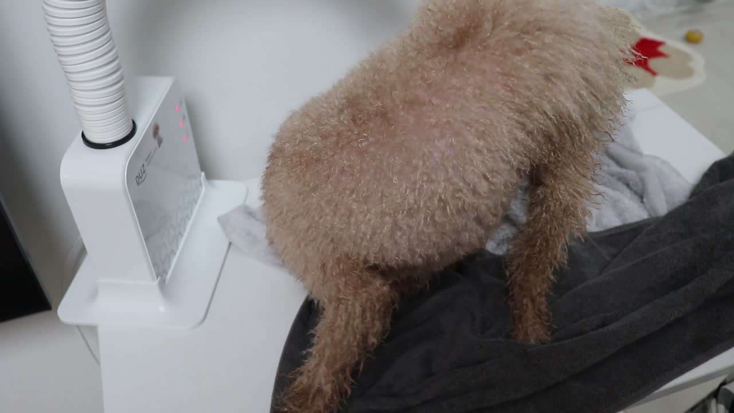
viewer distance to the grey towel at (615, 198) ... 77.0 cm
